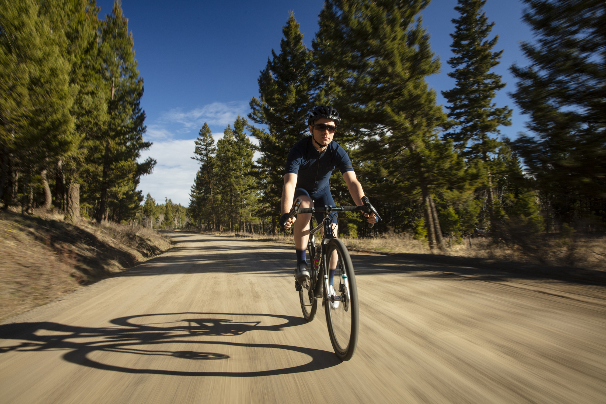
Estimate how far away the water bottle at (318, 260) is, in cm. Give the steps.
Edges: (320, 245), (315, 270)
Real size ≈ 27.8 cm
Apparent size = √((320 - 315)² + (270 - 245)²) = 25 px
Focal length ≈ 280 px
Depth = focal length × real size / apparent size = 280 × 27.8 / 25 = 311.4 cm
